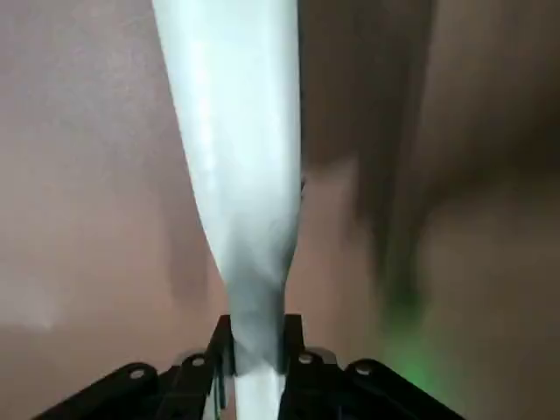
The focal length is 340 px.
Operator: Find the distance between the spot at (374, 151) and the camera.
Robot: Approx. 18.0 cm.
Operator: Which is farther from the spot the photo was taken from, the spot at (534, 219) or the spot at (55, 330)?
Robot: The spot at (55, 330).
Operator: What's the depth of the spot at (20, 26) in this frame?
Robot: Approx. 17.2 cm.
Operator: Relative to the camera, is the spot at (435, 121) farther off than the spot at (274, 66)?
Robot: Yes.
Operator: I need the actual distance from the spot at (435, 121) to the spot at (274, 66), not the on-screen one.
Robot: Approx. 11.4 cm.
